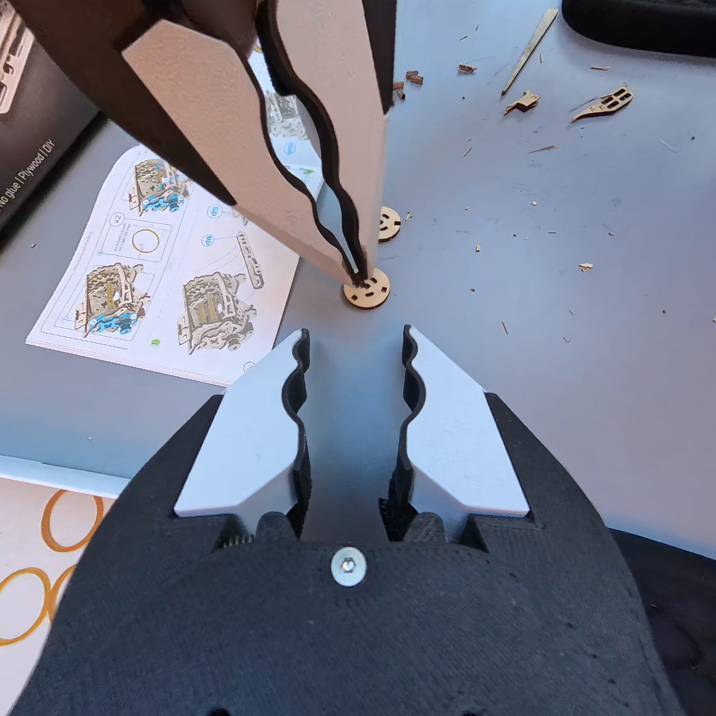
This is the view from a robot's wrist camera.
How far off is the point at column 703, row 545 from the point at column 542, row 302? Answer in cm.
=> I get 12.2 cm.
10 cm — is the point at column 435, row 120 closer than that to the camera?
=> no
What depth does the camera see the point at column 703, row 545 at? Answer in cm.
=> 12.4 cm from the camera.
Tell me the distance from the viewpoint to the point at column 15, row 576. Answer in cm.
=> It's about 13.4 cm away.
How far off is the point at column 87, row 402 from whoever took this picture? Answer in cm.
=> Roughly 15.9 cm from the viewpoint.
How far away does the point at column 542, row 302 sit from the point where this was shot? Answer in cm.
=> I'd say 16.2 cm.
